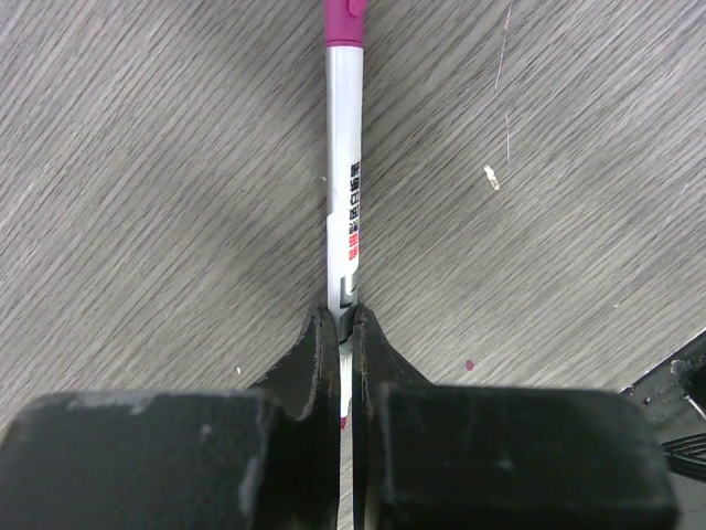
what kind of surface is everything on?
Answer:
a grey wood-grain surface
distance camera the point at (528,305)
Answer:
about 150 mm
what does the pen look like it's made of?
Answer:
plastic, by the look of it
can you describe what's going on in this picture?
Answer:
a dark two-fingered gripper is closed around a white and pink pen with some printed characters on its side. below it is a grey wood-grain surface with a few small specks and scratches. there's also something dark with what look like cables in the lower right corner.
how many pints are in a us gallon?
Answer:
there are 8 pints in a us gallon.
